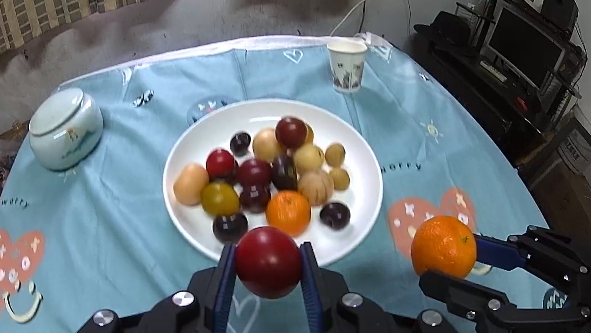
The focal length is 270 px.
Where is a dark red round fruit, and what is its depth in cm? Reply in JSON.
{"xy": [268, 268], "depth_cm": 10.5}
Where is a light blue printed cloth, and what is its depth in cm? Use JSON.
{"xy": [92, 209], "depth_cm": 29.2}
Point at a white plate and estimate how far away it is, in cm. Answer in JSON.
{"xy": [363, 148], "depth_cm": 32.9}
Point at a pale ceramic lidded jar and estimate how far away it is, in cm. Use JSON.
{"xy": [65, 135], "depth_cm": 29.9}
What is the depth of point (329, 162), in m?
0.331
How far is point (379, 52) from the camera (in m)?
0.552
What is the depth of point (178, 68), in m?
0.492
